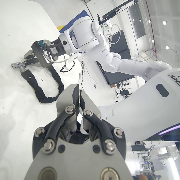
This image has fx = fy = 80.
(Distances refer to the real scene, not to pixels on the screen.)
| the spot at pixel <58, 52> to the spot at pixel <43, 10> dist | 561 mm |
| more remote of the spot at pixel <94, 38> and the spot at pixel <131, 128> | the spot at pixel <131, 128> |
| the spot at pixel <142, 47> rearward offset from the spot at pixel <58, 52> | 5342 mm |
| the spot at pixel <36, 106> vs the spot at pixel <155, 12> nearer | the spot at pixel <36, 106> |
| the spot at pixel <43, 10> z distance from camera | 530 mm |
